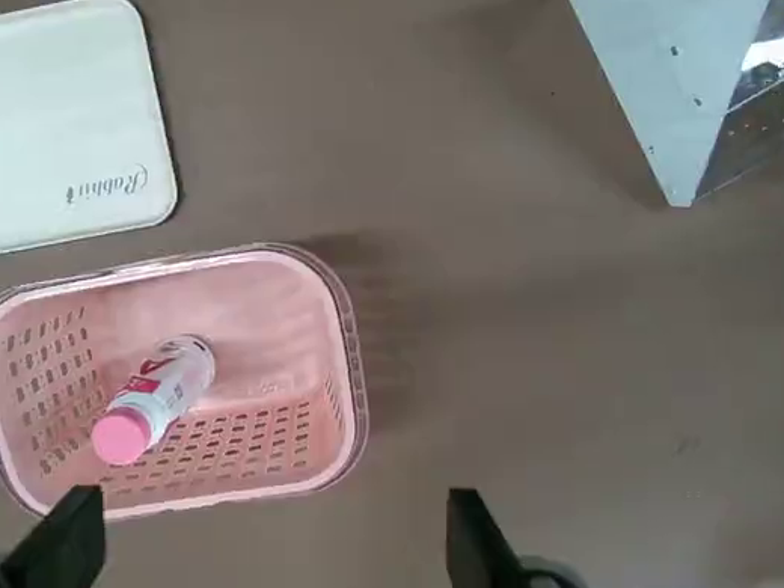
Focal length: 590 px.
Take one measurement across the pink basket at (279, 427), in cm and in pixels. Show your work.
Actual span ≈ 19.8 cm
Opposite edges: (149, 262), (186, 507)
Apparent span = √((186 - 149)² + (507 - 262)²) = 248 px
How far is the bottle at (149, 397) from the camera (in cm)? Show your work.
Actual span ≈ 4.9 cm
Opposite edges: (129, 380), (176, 420)
Apparent span = √((176 - 129)² + (420 - 380)²) = 62 px
Depth = focal length × actual span / apparent span = 590 × 4.9 / 62 = 46.6 cm
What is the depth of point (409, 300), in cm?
60.1
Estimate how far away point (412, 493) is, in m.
0.64
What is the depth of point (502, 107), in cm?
56.5
